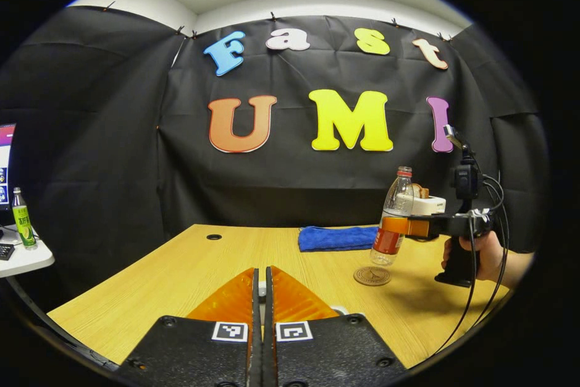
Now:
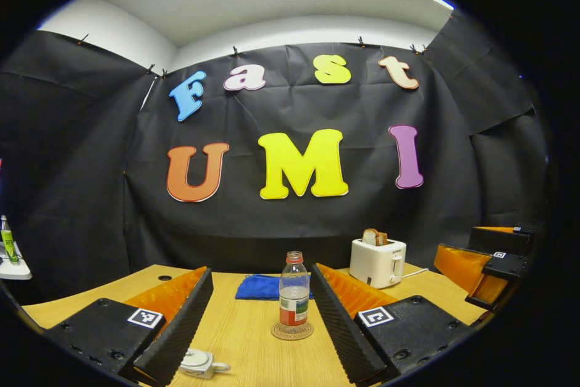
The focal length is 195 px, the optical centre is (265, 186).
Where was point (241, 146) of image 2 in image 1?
[290, 100]
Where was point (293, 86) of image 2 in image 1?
[337, 50]
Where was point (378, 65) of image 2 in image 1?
[412, 44]
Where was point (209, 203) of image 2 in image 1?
[258, 154]
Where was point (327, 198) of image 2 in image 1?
[375, 152]
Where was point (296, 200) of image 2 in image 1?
[346, 153]
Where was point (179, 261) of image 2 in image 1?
[221, 217]
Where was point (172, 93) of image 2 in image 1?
[207, 50]
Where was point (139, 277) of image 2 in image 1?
[183, 240]
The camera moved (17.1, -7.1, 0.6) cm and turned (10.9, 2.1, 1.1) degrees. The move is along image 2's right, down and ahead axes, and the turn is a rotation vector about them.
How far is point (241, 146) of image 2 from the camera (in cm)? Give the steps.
In image 1: (290, 100)
Lens distortion: too large to triangulate
Estimated depth ≈ 78.9 cm
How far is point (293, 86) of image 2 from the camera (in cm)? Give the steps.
In image 1: (337, 50)
Lens distortion: too large to triangulate
Estimated depth ≈ 80.0 cm
